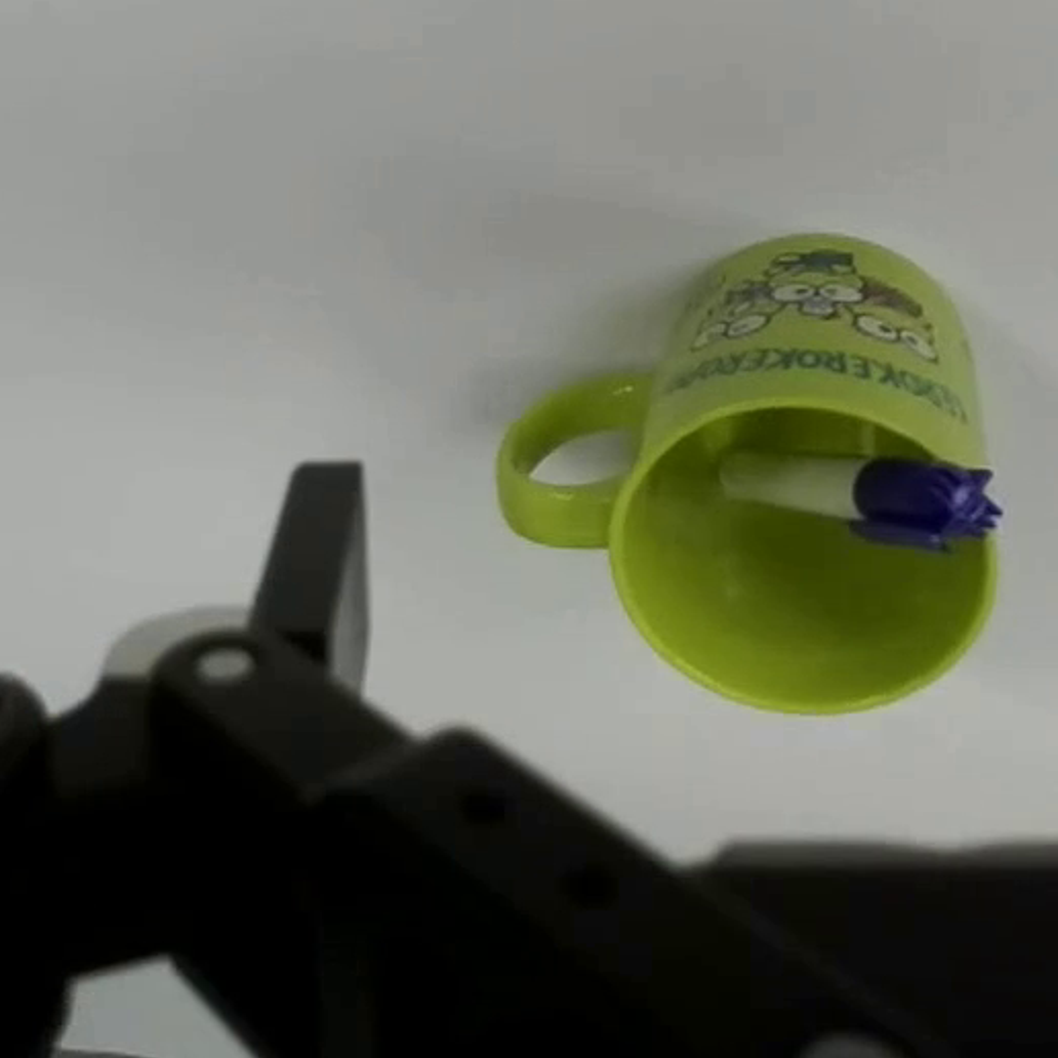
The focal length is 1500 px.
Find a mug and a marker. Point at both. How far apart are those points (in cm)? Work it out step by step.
Mug: pixel (819, 372), depth: about 33.3 cm
Marker: pixel (919, 503), depth: about 31.3 cm
Gap in the image plane: about 3.2 cm
Depth gap = 33.3 - 31.3 = 2.0 cm
Distance = sqrt(gap in the image plane^2 + depth gap^2) = sqrt(3.2^2 + 2.0^2) = 3.8 cm
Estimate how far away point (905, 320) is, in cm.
36.8
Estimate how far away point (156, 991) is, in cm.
62.7
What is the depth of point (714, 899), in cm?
8.3
